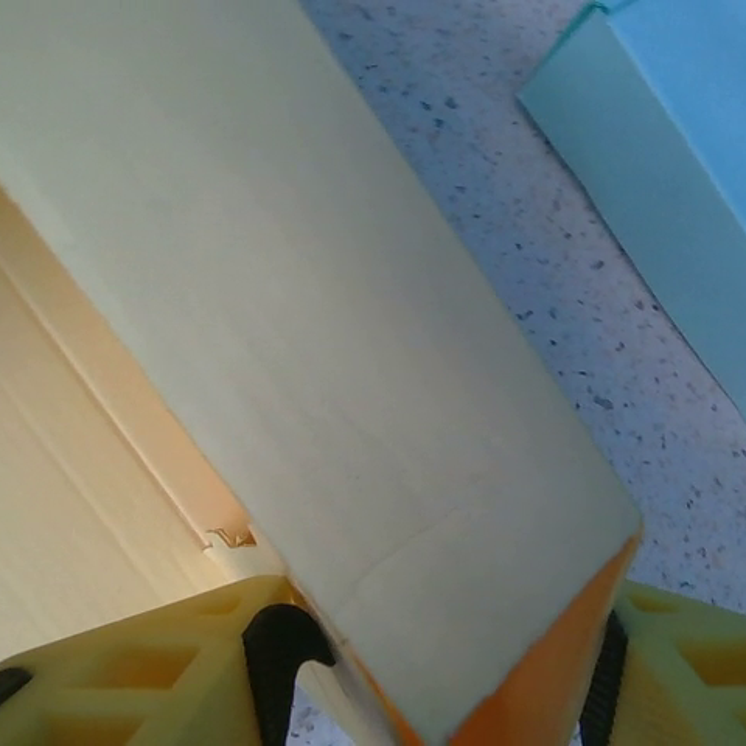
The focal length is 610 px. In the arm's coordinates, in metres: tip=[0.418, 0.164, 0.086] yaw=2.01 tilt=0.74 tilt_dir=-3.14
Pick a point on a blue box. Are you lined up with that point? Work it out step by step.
Blue box: pixel (737, 135)
Spot straight below the gripper: (432, 605)
Error right in the image ≈ 0.108 m
Error up in the image ≈ 0.119 m
Image right, in the arm's axes = (cos(yaw), sin(yaw)) = (cos(2.01), sin(2.01)) = (-0.425, 0.905)
Image up, in the arm's axes = (-sin(yaw), cos(yaw)) = (-0.905, -0.425)
Move = error right × image right + error up × image up = 0.108 × (-0.425, 0.905) + 0.119 × (-0.905, -0.425) = (-0.154, 0.047) m
New position = tip + move = (0.418, 0.164) + (-0.154, 0.047) = (0.264, 0.211) m
Length of the move = √((-0.154)² + 0.047²) = 0.161 m
Lined up (within 0.02 m)? 0.161 ≥ 0.02, so no
